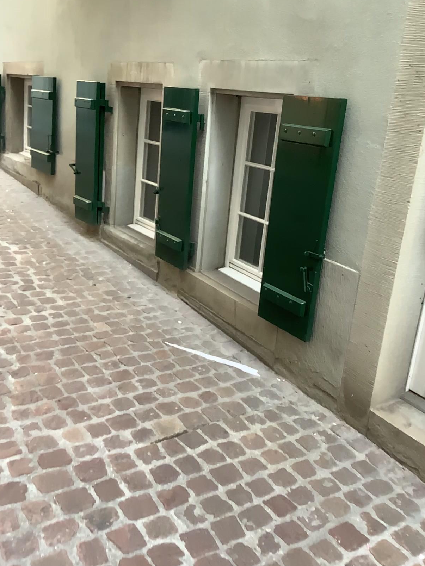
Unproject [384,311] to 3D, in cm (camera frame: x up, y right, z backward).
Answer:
(-11, 66, -214)

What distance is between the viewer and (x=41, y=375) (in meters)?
2.45

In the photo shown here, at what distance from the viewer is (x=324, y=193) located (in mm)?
2304

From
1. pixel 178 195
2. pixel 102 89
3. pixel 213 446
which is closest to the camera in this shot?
pixel 213 446

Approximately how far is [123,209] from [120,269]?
2.06ft

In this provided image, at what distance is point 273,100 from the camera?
2900 mm

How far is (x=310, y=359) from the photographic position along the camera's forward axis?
2.52m

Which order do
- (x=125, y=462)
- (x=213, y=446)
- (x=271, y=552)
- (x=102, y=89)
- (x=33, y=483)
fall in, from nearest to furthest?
(x=271, y=552)
(x=33, y=483)
(x=125, y=462)
(x=213, y=446)
(x=102, y=89)

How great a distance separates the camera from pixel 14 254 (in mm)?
3868

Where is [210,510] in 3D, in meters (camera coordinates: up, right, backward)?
(-0.72, -0.01, -1.81)

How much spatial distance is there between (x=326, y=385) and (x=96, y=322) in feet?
4.17

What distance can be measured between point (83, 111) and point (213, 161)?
5.25 feet

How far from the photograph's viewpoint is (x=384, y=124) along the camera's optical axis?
6.69 feet

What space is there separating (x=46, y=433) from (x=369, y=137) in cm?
163

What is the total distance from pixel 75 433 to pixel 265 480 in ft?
2.34

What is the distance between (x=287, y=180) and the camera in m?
2.47

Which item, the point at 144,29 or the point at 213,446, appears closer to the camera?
the point at 213,446

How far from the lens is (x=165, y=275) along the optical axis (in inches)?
144

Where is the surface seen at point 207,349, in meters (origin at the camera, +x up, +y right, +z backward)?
(-0.34, -0.02, -2.89)

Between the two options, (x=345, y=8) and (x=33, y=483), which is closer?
(x=33, y=483)

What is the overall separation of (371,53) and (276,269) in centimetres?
100

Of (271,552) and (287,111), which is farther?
(287,111)

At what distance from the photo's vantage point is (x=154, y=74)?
3545mm
